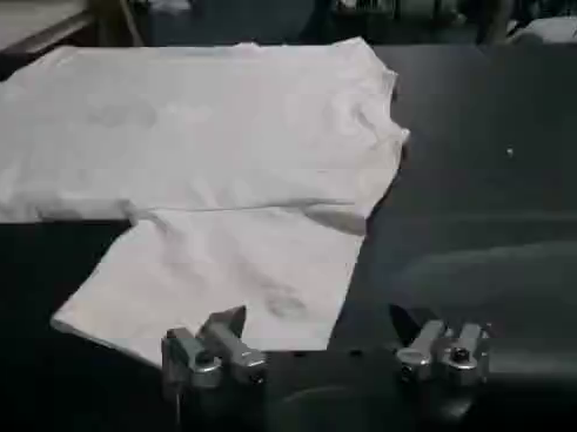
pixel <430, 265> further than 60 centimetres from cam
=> Nope
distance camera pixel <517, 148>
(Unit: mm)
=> 393 millimetres
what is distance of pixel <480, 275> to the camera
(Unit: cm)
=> 27.0 centimetres
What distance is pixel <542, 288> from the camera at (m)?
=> 0.256 metres
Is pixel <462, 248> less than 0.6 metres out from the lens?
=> Yep
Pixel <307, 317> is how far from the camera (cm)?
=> 24.1 centimetres
